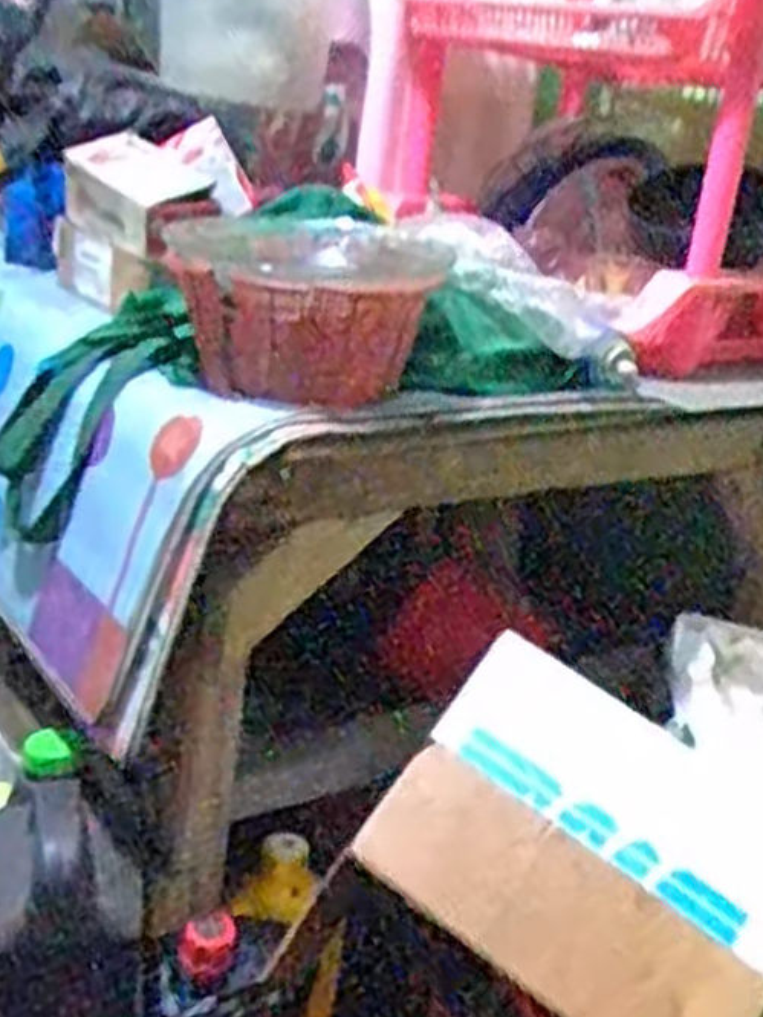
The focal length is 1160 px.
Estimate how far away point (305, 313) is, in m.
0.83
